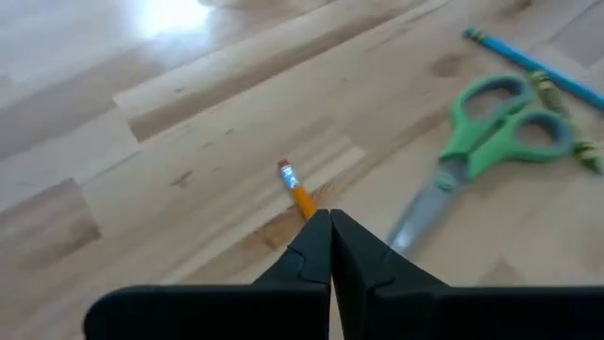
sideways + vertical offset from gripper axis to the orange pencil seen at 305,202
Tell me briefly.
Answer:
The gripper should go 0.010 metres left and 0.021 metres down.
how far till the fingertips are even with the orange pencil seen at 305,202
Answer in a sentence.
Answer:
To be level with the orange pencil seen at 305,202, the gripper must still advance 0.063 metres.
